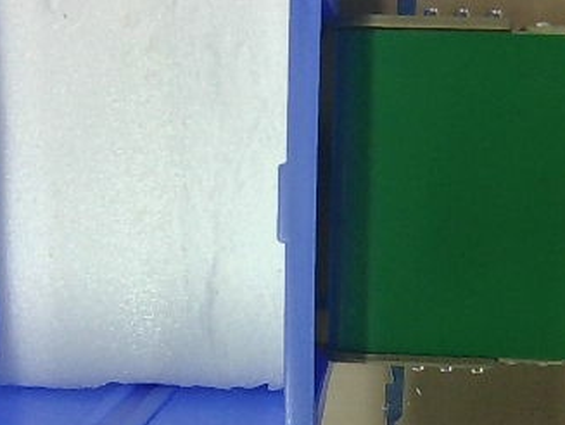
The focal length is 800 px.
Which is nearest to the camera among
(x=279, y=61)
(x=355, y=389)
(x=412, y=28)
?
(x=412, y=28)

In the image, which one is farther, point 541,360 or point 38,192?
point 38,192

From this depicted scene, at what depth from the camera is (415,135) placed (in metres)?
0.36

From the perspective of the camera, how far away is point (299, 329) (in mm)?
310

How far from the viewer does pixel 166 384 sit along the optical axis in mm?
420

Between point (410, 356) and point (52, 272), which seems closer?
point (410, 356)

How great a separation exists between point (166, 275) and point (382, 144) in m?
0.13

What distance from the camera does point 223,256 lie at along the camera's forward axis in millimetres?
413

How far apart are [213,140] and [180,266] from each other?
0.07 meters

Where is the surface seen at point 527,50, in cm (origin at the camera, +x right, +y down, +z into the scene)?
(10.8, -7.1, 35.0)

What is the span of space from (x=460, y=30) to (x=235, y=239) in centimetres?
15.1

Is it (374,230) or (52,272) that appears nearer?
(374,230)

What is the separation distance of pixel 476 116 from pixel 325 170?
0.07 metres

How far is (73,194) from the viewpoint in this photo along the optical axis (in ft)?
1.37

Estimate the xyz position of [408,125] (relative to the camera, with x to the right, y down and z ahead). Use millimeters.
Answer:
(56, -39, 358)

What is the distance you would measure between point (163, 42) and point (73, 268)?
0.406 ft

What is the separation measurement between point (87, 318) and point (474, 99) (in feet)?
0.74

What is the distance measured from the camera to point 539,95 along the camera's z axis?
351 millimetres

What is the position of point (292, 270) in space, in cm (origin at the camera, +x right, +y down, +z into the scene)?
(0.4, 2.2, 30.6)

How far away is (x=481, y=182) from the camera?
1.170 ft

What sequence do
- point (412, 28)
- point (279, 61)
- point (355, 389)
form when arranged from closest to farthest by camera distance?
1. point (412, 28)
2. point (279, 61)
3. point (355, 389)

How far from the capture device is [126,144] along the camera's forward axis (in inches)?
16.30

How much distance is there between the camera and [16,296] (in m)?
0.42
